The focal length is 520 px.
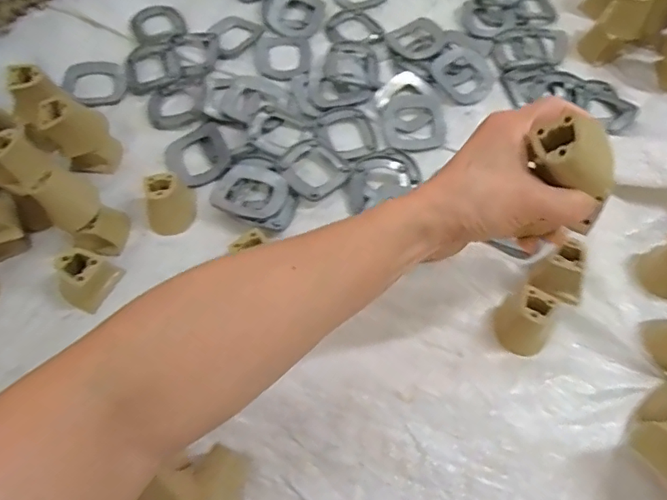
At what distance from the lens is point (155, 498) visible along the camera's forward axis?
28.9 centimetres

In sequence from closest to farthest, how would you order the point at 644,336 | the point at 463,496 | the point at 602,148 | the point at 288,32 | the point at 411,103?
the point at 602,148 < the point at 463,496 < the point at 644,336 < the point at 411,103 < the point at 288,32

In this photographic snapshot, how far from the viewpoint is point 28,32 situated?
0.588 metres

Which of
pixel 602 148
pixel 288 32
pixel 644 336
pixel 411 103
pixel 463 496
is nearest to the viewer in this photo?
pixel 602 148

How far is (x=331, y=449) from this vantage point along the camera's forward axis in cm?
37.1

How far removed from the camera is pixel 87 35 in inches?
23.15

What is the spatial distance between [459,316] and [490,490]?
13.0cm

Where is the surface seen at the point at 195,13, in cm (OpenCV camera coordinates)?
(-15.6, -27.0, 60.2)

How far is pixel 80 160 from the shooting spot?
0.475 metres

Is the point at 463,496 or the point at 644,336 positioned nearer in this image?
the point at 463,496

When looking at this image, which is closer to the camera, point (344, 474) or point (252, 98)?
point (344, 474)

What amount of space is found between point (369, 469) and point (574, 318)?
0.201m

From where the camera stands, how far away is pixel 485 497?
0.351 meters

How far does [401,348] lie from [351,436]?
0.077 metres

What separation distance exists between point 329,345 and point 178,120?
0.282 m

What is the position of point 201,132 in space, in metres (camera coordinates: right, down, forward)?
(-0.127, -0.114, 0.512)

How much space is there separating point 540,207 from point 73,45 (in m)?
0.531

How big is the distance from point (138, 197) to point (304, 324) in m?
0.278

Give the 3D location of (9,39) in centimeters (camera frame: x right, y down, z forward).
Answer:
(-35.5, -23.1, 59.0)

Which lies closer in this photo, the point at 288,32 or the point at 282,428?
the point at 282,428

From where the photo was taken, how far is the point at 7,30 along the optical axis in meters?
0.590

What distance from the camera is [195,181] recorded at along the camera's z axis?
1.592 feet

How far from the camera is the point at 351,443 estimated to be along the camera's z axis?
37.1 cm
